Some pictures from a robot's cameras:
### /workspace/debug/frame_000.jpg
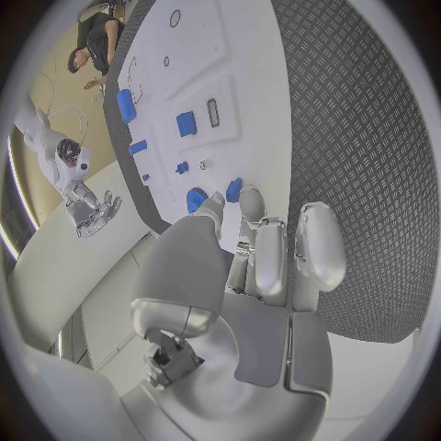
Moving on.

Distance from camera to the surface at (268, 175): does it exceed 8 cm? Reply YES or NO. YES
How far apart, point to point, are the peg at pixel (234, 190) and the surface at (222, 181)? The direct distance between the peg at pixel (234, 190) and the surface at (222, 181) works out to 4 cm.
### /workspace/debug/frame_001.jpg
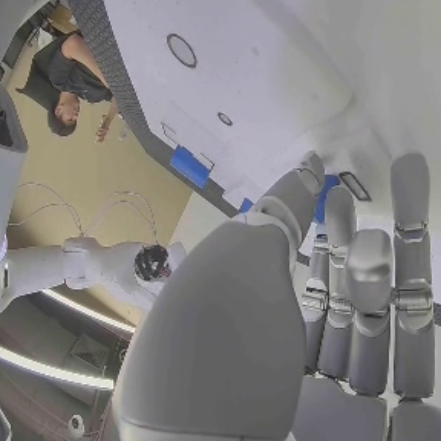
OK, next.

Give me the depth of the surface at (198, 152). The camera is separated from the surface at (198, 152) by 22 cm.
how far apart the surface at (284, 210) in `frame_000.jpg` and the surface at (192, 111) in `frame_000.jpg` Between the surface at (284, 210) in `frame_000.jpg` and the surface at (192, 111) in `frame_000.jpg`, the distance is 15 cm.
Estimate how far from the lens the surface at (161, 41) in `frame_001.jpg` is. The surface at (161, 41) in `frame_001.jpg` sits 12 cm from the camera.
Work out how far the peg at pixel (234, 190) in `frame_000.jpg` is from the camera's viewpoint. Looking through the camera, the peg at pixel (234, 190) in `frame_000.jpg` is about 14 cm away.
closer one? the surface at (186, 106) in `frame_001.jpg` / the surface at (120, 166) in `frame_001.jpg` Between the surface at (186, 106) in `frame_001.jpg` and the surface at (120, 166) in `frame_001.jpg`, the one that comes first in depth is the surface at (186, 106) in `frame_001.jpg`.
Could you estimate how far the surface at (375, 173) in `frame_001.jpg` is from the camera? The camera sees the surface at (375, 173) in `frame_001.jpg` at a depth of 9 cm.
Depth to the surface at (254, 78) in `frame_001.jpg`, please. The estimated depth of the surface at (254, 78) in `frame_001.jpg` from the camera is 10 cm.
